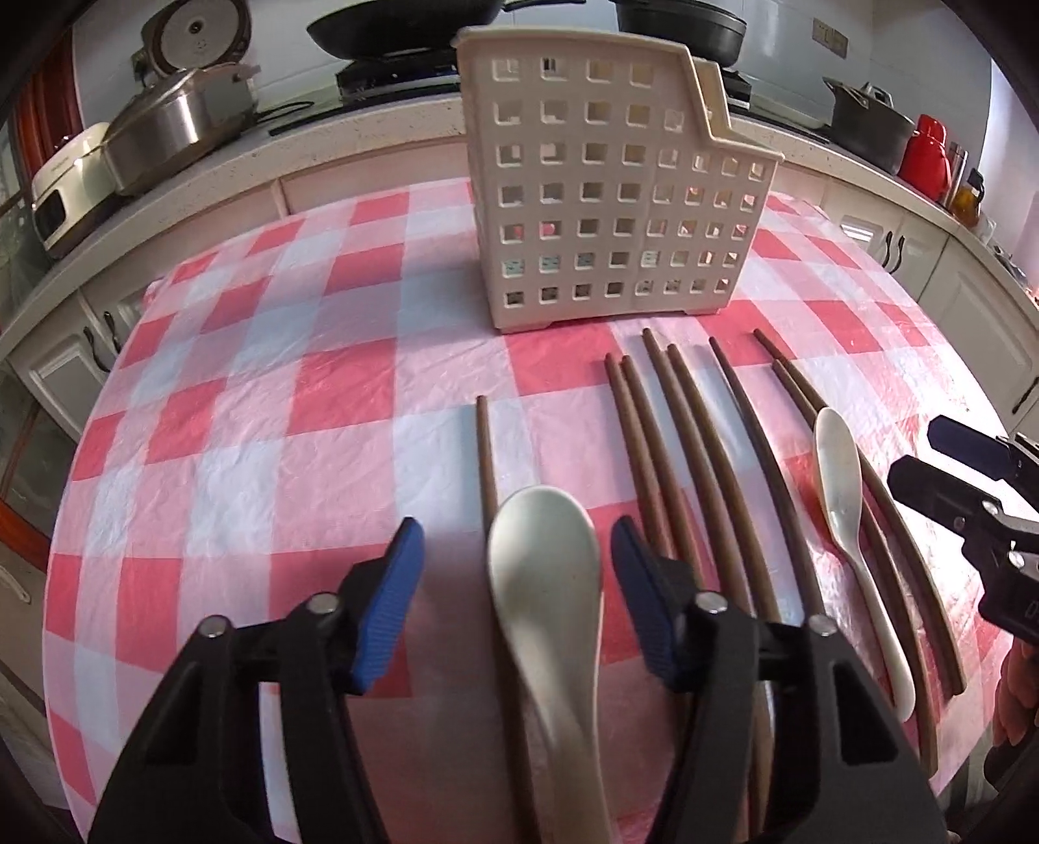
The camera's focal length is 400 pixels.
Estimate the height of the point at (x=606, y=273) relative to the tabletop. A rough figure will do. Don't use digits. three centimetres
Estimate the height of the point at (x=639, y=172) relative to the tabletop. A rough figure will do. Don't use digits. nine centimetres
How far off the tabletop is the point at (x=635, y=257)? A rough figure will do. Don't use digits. four centimetres
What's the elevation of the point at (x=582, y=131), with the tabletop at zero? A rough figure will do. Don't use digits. eleven centimetres
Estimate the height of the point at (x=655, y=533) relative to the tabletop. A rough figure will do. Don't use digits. zero centimetres
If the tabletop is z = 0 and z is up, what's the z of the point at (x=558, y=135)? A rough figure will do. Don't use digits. ten centimetres
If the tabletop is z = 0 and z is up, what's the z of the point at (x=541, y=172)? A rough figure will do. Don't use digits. nine centimetres
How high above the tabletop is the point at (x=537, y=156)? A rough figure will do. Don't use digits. nine centimetres
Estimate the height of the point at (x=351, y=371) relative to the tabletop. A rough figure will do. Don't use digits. zero centimetres
